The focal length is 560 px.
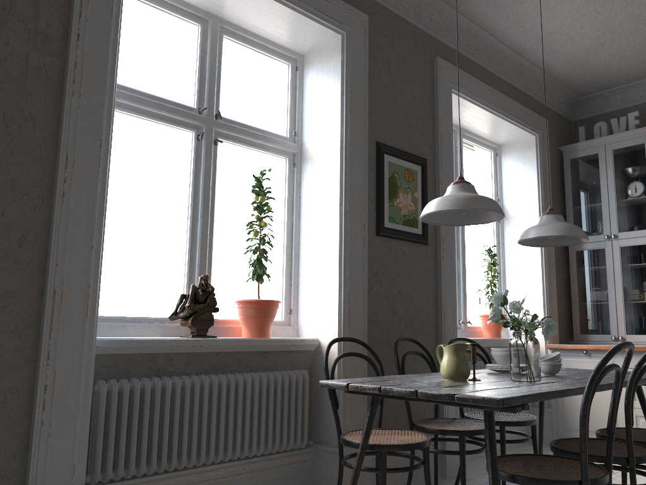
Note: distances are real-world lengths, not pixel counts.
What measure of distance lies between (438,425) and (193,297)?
4.92ft

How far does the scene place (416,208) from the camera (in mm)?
3819

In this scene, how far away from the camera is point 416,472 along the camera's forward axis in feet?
11.5

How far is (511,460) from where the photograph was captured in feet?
7.31

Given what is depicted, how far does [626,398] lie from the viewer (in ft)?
7.37

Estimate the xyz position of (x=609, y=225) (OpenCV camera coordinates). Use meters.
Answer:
(2.38, -0.15, 5.07)

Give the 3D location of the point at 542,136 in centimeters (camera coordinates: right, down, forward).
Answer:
(183, -99, 525)

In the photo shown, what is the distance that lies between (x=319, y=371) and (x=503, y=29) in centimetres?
302

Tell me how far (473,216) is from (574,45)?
2.76 meters

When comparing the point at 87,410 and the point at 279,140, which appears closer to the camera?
the point at 87,410

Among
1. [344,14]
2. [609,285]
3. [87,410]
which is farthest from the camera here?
[609,285]

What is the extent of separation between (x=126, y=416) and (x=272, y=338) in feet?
2.90

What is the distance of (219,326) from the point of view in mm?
3076

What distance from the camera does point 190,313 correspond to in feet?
9.18

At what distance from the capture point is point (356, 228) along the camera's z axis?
3.35m

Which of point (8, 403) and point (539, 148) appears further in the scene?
point (539, 148)

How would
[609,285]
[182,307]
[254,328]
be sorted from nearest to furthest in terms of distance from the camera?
[182,307] → [254,328] → [609,285]

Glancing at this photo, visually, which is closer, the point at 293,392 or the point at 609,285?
the point at 293,392

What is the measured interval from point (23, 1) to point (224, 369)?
186 cm

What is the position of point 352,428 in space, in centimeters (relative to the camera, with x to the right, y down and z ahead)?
(3, 105, 315)

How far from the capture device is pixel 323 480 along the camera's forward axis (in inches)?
122

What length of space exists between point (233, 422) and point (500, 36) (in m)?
3.57

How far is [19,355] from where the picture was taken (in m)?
2.06
